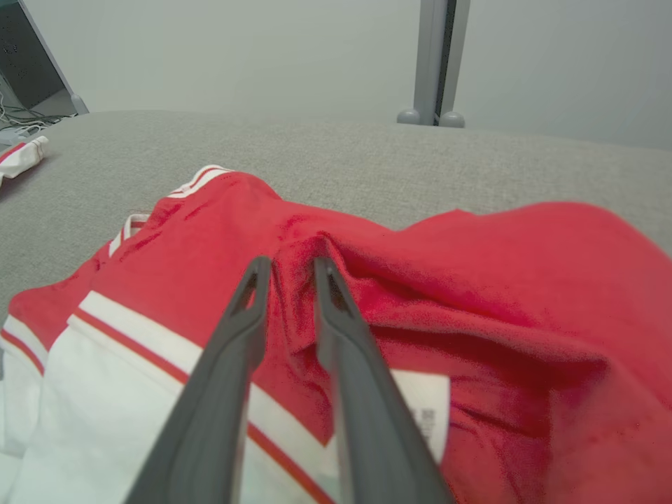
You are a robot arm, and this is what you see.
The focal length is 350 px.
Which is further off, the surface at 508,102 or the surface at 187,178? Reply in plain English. It would be the surface at 508,102.
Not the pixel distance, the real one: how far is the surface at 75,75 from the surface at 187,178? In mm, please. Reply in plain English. About 977 mm, straight-line.
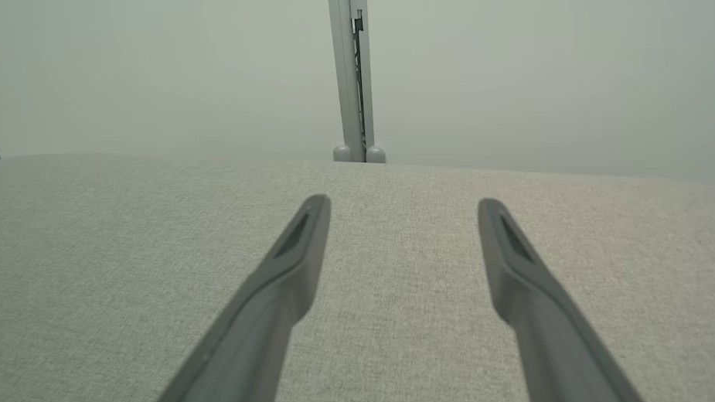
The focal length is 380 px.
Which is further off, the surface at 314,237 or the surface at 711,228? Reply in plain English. It would be the surface at 711,228.
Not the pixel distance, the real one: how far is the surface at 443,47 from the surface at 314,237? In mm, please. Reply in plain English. About 624 mm, straight-line.
